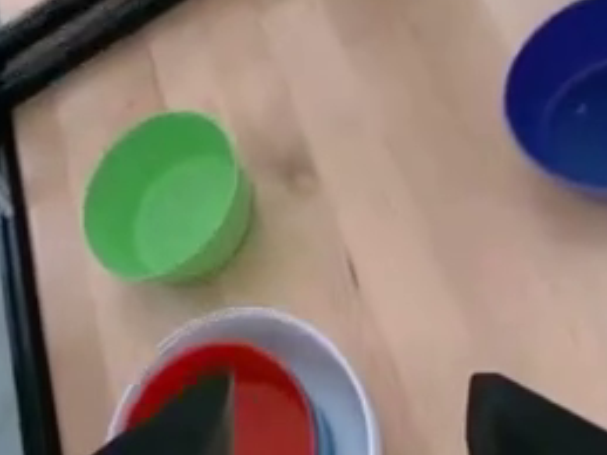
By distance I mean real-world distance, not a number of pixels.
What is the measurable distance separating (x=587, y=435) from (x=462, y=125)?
1.362ft

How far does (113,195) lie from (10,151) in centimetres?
16.4

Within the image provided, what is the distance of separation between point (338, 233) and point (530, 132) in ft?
0.429

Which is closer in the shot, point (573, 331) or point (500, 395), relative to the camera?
point (500, 395)

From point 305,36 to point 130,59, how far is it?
0.160 metres

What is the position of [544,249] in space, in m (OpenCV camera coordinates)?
(0.136, 0.013, 0.430)

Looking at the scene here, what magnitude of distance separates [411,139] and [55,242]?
0.288 meters

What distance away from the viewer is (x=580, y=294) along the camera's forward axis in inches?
16.25

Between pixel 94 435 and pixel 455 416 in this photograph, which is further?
pixel 94 435

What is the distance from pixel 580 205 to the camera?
43.3 centimetres

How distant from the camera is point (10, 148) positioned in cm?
65.1

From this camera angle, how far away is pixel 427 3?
0.532 m

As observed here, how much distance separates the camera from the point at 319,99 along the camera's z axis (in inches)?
21.18

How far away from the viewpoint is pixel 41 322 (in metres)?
0.564

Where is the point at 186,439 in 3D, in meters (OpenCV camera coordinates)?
(-0.013, 0.023, 0.079)

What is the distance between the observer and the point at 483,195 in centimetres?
45.9

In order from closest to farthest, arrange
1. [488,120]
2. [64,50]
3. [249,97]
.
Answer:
[488,120]
[249,97]
[64,50]

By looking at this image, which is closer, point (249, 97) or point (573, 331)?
point (573, 331)

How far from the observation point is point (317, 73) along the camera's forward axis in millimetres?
548

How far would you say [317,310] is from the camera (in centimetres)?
47.4

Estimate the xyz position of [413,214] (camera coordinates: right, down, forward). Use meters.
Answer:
(0.068, -0.007, 0.473)

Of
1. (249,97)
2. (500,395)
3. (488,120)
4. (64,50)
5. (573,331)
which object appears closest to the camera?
(500,395)
